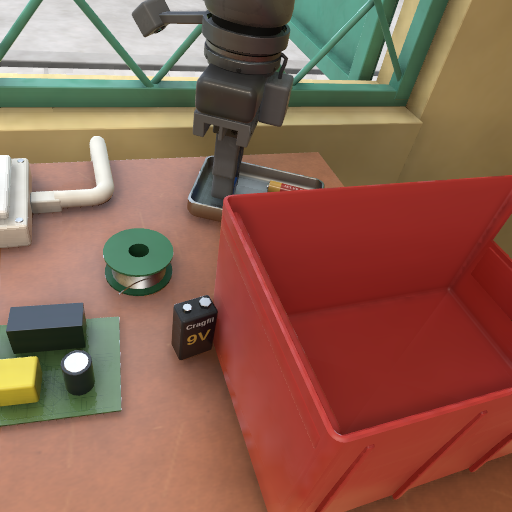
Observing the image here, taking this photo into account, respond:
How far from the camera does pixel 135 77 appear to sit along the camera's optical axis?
66.5cm

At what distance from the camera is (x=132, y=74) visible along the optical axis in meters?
2.388

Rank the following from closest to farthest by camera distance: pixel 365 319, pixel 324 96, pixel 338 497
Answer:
pixel 338 497 < pixel 365 319 < pixel 324 96

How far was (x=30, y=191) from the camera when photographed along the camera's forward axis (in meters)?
0.412

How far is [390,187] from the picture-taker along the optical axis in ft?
0.984

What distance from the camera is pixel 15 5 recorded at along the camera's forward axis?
9.318 ft

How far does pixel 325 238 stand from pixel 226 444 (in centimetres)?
14.8

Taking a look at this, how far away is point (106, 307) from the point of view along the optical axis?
1.133 feet

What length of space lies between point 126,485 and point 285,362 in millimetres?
134

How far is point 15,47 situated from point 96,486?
9.007 feet

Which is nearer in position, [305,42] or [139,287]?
[139,287]

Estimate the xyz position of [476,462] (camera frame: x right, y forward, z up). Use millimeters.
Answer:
(137, 282, -128)

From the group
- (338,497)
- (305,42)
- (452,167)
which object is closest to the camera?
(338,497)

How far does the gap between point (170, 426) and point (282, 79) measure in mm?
284

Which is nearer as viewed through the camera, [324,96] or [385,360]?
[385,360]

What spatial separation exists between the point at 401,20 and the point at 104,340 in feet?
2.272

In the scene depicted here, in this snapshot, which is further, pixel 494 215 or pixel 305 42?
pixel 305 42

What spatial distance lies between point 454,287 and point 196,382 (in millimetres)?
248

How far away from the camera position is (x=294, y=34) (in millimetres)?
1020

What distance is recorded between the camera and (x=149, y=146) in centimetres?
58.8

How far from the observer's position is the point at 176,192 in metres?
0.463

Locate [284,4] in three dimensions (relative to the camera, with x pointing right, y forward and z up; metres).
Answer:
(0.021, 0.337, 0.186)

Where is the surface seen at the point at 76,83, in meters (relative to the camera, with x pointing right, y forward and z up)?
(-0.222, 0.565, 0.214)
